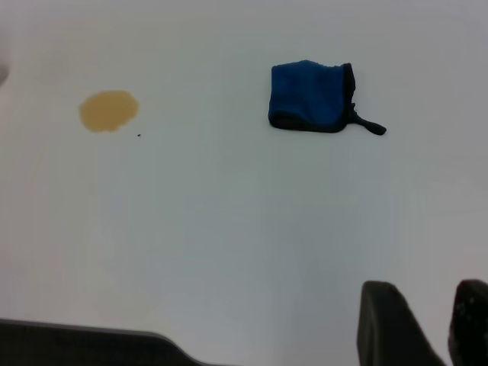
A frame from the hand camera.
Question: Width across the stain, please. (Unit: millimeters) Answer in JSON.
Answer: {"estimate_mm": 78}

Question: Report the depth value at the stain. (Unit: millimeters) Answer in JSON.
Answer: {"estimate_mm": 619}

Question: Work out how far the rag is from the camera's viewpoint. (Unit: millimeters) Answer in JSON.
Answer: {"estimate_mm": 614}

